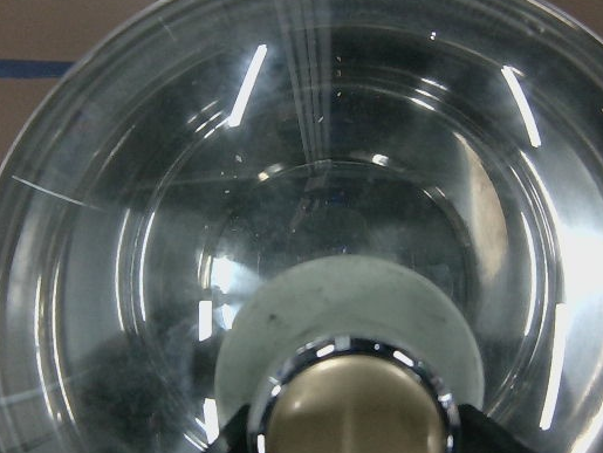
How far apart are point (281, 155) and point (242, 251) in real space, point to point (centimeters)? ~5 centimeters.
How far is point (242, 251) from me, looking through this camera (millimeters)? ~252 millimeters.
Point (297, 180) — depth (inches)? ~10 inches.
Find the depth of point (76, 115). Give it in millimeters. ~163 millimeters.
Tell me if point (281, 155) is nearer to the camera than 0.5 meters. Yes.
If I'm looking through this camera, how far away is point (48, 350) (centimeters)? ~19 centimeters.
